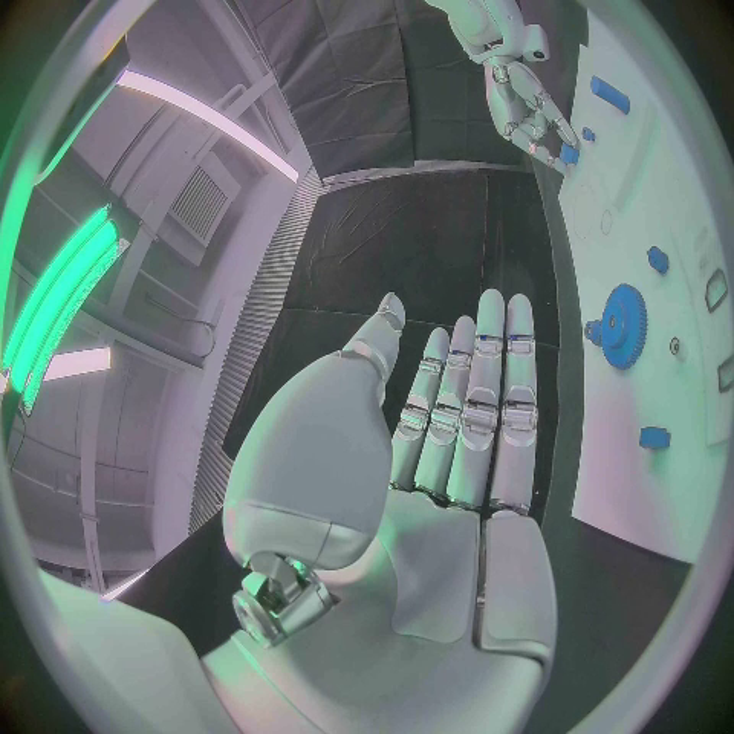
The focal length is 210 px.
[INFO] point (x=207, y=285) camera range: 164.3 centimetres
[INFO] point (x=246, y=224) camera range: 167.4 centimetres
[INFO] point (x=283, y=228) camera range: 130.0 centimetres
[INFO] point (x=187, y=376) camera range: 133.2 centimetres
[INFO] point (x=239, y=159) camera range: 158.5 centimetres
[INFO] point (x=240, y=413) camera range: 94.5 centimetres
